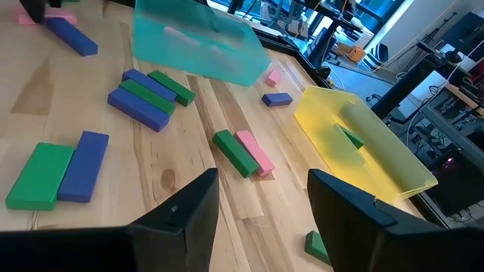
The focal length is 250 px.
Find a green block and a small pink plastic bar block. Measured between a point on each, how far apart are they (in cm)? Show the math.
Green block: pixel (32, 195), depth ≈ 19.5 cm
Small pink plastic bar block: pixel (243, 135), depth ≈ 37.0 cm
Offset across the image ≈ 17.3 cm
Depth offset = 37.0 − 19.5 = 17.5 cm
Straight-line distance = √(offset across the image² + depth offset²) = √(17.3² + 17.5²) = 24.6 cm
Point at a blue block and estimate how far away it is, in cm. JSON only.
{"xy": [76, 189], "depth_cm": 21.2}
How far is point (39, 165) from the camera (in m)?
0.211
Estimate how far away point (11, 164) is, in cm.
21.6
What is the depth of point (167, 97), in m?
0.352
